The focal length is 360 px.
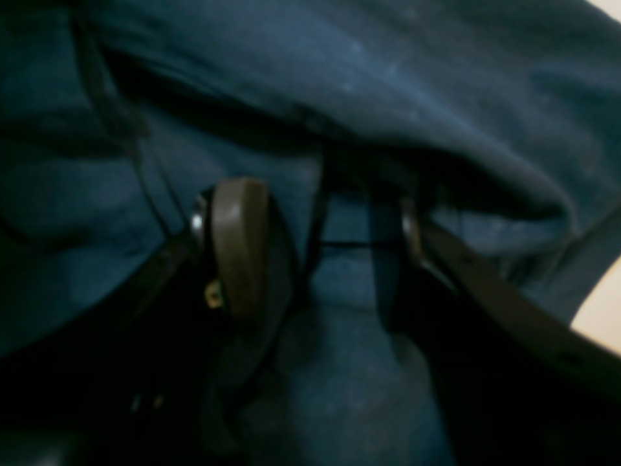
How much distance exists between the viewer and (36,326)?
113 millimetres

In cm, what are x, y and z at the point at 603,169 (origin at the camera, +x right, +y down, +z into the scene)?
(8.4, -1.8, 10.0)

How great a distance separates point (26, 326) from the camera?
0.113 meters

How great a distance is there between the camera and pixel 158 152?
10.5 cm

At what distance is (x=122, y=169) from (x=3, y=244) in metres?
0.046

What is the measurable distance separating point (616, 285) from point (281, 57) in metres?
0.162

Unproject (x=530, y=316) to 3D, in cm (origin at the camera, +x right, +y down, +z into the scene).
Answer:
(3.9, 1.5, 6.2)

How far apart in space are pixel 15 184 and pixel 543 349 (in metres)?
0.135

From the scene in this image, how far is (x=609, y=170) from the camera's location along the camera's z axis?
10.0 cm

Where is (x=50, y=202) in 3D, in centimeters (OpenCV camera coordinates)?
(-7.6, -0.9, 10.5)

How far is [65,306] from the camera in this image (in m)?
0.113

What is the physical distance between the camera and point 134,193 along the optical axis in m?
0.105

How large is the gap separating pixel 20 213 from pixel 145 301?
69 mm

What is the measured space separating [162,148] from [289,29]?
0.162 ft

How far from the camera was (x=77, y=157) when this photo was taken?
0.104 m

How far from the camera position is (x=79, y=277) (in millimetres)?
113

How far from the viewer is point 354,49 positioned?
0.282 feet
